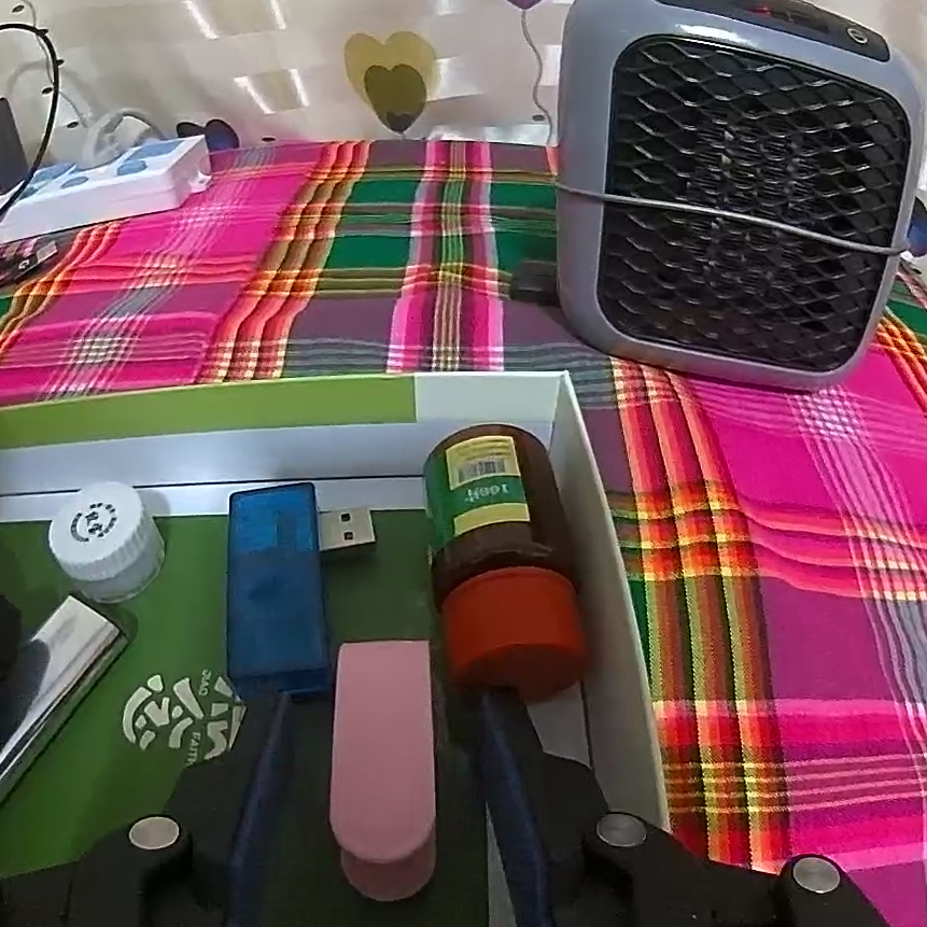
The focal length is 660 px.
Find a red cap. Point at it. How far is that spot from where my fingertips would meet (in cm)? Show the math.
Where the fingertips would meet: at (385, 721), depth ≈ 12.9 cm
Red cap: at (513, 626), depth ≈ 11.9 cm
Ahead = object depth − fingertip depth = 11.9 − 12.9 = -1.0 cm
Right of the fingertips ≈ 2.3 cm
Down from the fingertips ≈ -2.1 cm
Total distance = √(ahead² + right² + down²) = √((-1.0)² + 2.3² + (-2.1)²) = 3.3 cm
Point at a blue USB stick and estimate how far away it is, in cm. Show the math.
Pixel: (274, 612)
Opposite edges: (226, 597), (322, 587)
Apparent size = √((322 − 226)² + (597 − 587)²) = 97 px
Actual size ≈ 2.2 cm
Depth = focal length × actual size / apparent size = 660 × 2.2 / 97 = 15.0 cm
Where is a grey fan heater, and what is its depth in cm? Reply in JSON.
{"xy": [740, 135], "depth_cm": 13.7}
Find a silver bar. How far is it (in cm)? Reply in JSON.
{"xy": [16, 718], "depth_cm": 13.2}
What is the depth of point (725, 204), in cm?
15.3
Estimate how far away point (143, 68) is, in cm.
35.3
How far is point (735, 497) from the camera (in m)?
0.167
